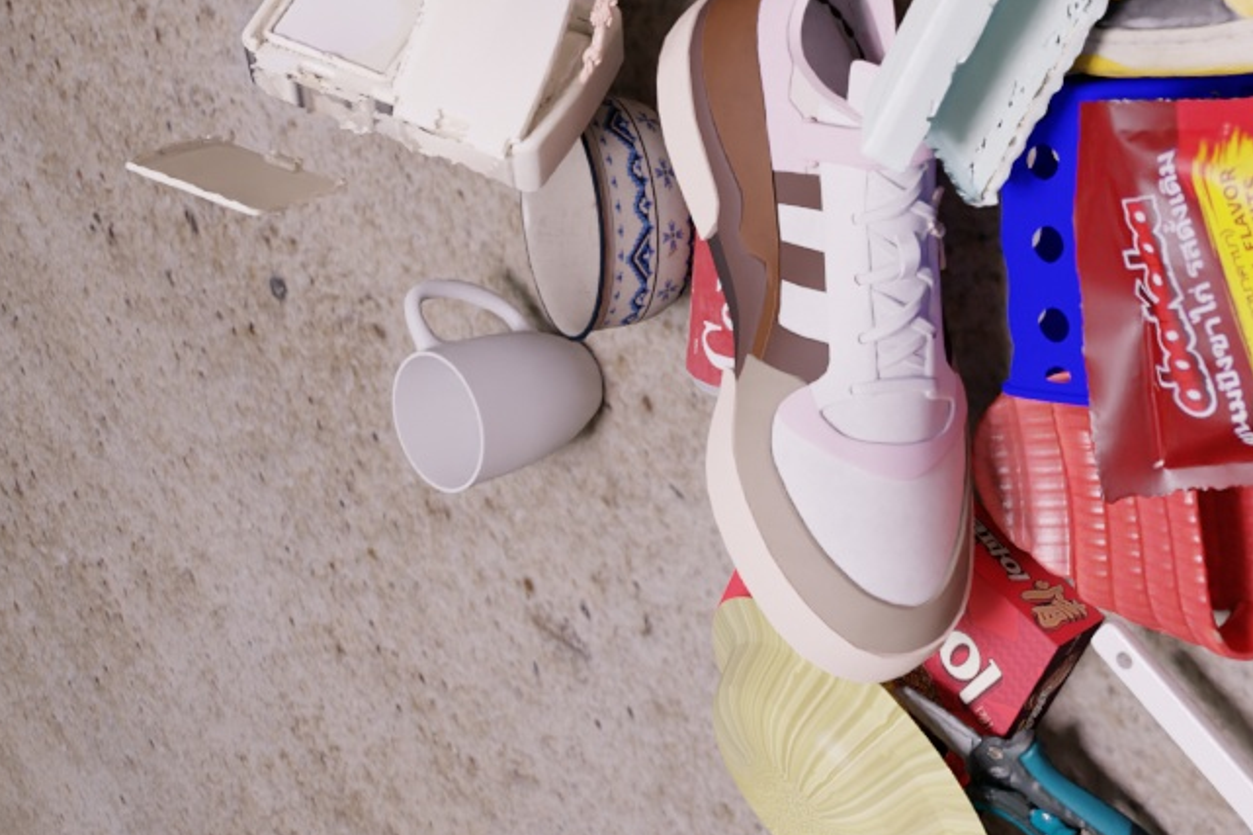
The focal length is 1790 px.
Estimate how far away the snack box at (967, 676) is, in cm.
80.4
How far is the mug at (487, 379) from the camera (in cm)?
91.2
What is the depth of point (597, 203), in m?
0.807
